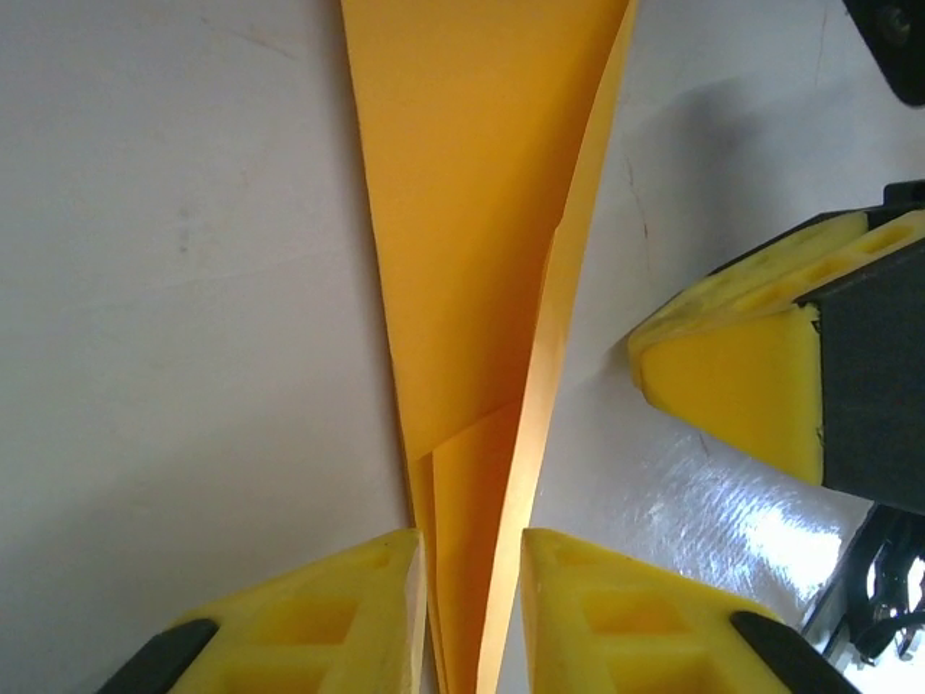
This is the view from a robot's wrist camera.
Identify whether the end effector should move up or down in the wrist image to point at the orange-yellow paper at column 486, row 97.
Shift up, then it points at the orange-yellow paper at column 486, row 97.
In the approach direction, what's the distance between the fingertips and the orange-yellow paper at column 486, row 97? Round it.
Approximately 6 centimeters.
